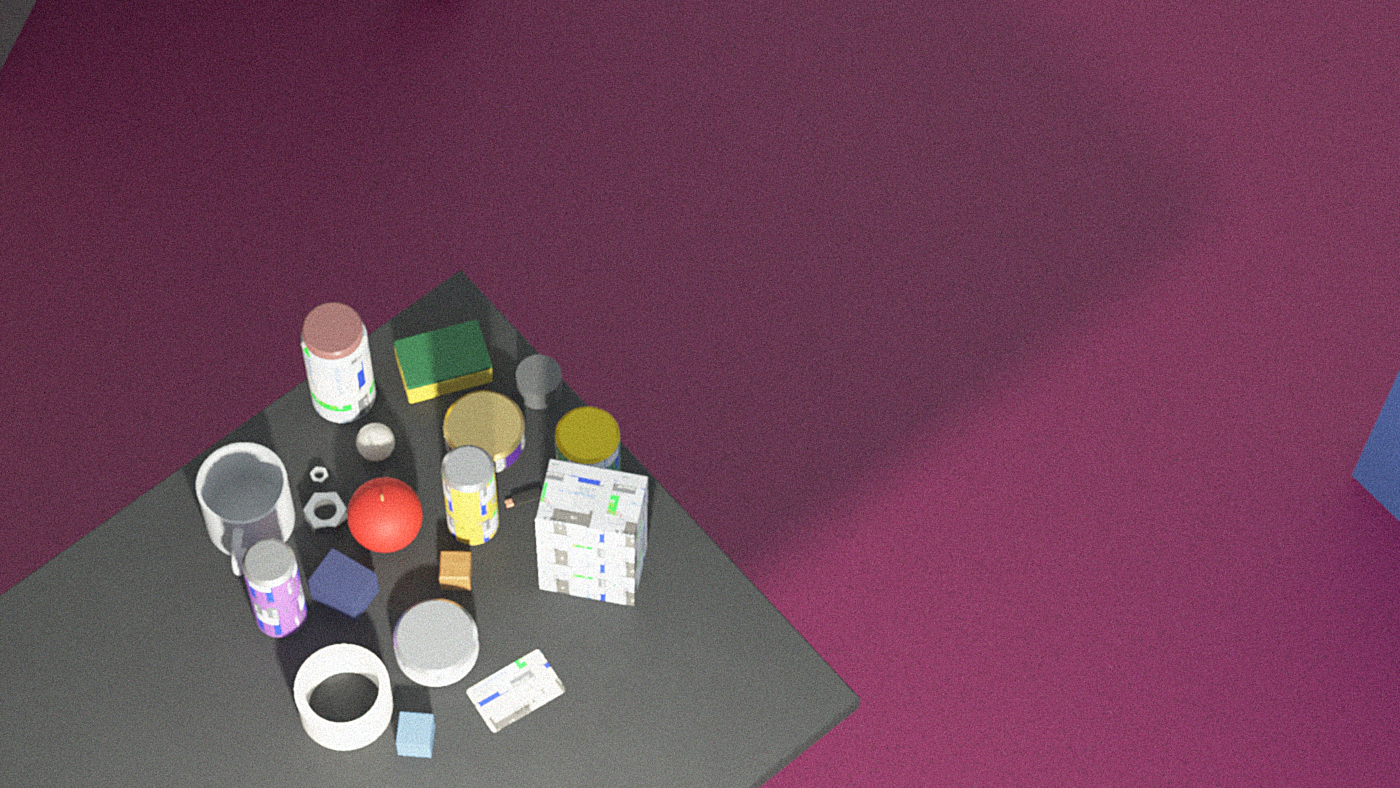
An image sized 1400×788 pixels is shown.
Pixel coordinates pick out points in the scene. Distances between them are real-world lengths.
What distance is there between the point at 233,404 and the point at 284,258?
0.783ft

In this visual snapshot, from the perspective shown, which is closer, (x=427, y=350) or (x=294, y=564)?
(x=294, y=564)

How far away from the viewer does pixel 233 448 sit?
3.26m

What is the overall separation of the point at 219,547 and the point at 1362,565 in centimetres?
171.1

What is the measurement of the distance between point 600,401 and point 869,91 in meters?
0.64

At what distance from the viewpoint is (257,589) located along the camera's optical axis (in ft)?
10.32

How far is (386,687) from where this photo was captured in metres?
3.18

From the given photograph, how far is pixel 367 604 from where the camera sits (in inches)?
128.57

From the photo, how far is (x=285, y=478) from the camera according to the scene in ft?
10.63

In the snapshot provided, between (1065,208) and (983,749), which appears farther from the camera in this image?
(1065,208)

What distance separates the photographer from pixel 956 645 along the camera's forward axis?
422.1 centimetres

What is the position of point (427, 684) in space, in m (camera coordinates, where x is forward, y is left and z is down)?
(3.224, 0.276, 0.295)

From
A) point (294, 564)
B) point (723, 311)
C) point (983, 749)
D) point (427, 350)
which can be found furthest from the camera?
point (723, 311)

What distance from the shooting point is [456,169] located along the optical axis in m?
4.55

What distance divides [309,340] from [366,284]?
1.23 m

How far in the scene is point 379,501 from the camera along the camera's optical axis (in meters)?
3.25

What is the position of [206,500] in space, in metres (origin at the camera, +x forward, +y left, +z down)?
(3.287, 0.510, 0.110)
